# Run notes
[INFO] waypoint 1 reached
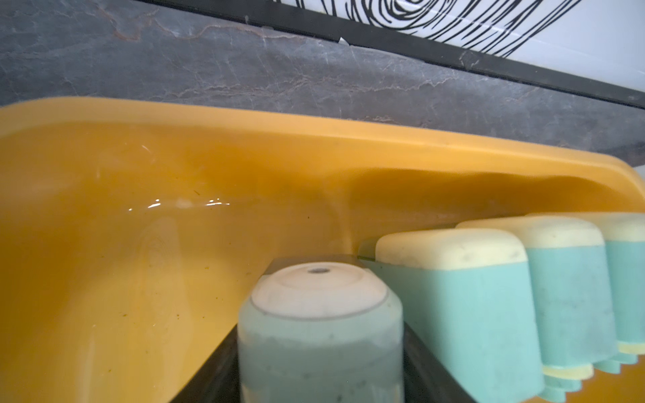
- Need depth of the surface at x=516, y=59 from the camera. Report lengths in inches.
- The depth is 10.2 inches.
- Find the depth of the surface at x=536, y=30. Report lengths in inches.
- The surface at x=536, y=30 sits about 8.9 inches away.
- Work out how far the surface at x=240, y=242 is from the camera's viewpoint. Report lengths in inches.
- It's about 5.5 inches away.
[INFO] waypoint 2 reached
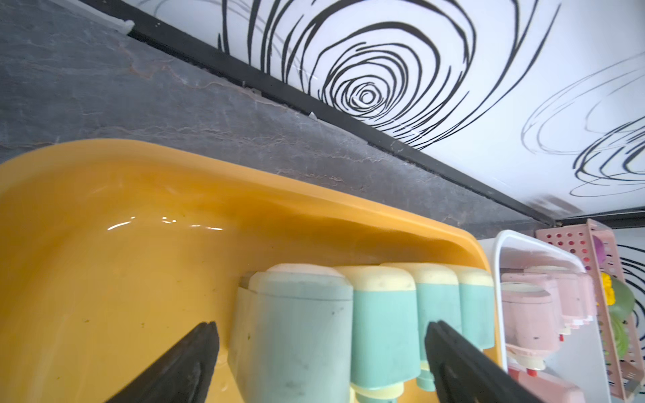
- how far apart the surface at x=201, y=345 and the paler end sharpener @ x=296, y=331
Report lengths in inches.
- Best guess: 1.5 inches.
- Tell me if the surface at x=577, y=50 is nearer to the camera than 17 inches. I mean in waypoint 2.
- Yep
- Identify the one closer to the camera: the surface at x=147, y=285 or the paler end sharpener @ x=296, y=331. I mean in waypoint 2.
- Pretty sure it's the paler end sharpener @ x=296, y=331.
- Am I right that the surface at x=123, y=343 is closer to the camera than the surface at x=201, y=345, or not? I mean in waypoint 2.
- Nope
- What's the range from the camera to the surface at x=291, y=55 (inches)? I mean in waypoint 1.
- The camera is 6.6 inches from the surface at x=291, y=55.
